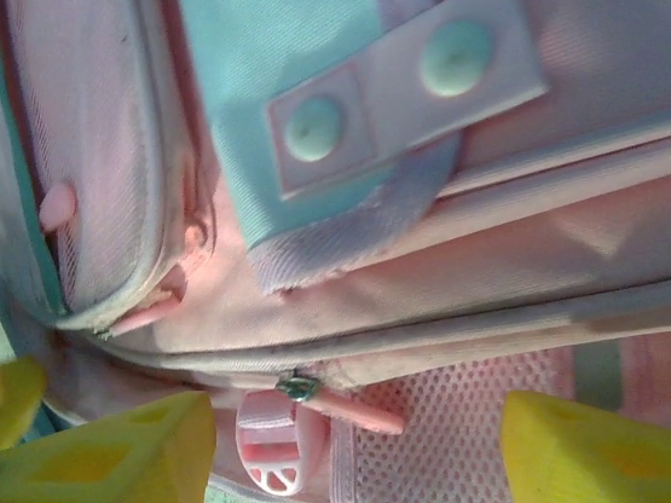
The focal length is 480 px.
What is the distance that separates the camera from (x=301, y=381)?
0.130 metres

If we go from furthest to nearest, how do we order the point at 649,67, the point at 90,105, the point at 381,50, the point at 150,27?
1. the point at 90,105
2. the point at 150,27
3. the point at 381,50
4. the point at 649,67

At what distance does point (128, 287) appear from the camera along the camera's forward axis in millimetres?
145

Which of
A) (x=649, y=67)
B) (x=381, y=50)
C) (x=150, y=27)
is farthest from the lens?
(x=150, y=27)

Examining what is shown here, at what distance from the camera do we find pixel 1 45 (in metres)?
0.192

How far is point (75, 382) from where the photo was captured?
20.0 centimetres

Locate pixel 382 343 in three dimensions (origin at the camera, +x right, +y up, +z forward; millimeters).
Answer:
(11, -21, 110)

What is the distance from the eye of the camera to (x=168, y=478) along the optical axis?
0.074 m

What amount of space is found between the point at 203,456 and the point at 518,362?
0.237 feet

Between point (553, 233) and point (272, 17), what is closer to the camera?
point (553, 233)

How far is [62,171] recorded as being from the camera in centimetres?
17.3

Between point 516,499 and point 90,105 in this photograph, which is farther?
point 90,105

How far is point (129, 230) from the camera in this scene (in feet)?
0.459

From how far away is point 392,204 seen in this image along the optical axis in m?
0.093

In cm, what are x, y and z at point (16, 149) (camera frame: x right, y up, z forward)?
(-12.4, 4.0, 18.6)

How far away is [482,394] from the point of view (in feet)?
0.382

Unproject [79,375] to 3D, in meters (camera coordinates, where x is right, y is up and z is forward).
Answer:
(-0.108, -0.052, 0.202)

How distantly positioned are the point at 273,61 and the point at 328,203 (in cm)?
3.7

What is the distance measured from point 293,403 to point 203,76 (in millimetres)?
96

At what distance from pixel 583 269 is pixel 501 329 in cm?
2.0

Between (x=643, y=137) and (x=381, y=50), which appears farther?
(x=381, y=50)

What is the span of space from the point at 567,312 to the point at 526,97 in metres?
0.040

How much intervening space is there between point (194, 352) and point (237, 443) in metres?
0.034
